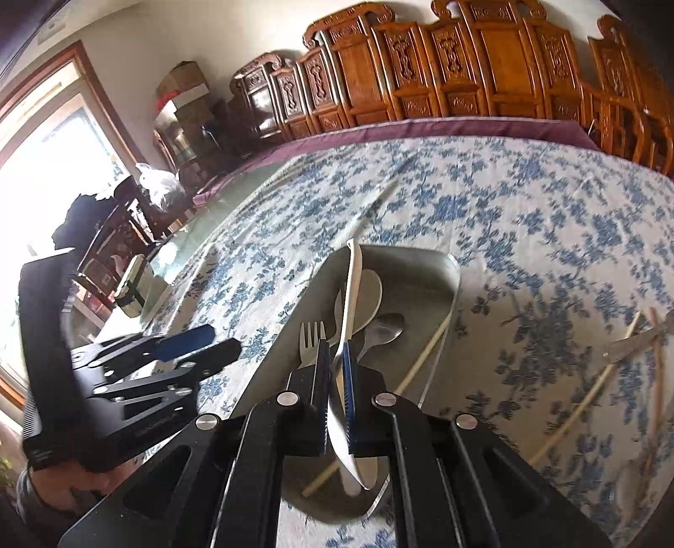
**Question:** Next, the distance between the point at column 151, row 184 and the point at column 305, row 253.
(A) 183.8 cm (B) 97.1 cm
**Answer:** (A) 183.8 cm

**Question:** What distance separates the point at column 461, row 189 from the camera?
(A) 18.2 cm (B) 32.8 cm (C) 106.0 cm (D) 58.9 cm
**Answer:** (B) 32.8 cm

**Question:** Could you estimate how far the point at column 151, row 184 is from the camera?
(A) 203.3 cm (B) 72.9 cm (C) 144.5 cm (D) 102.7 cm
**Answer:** (C) 144.5 cm

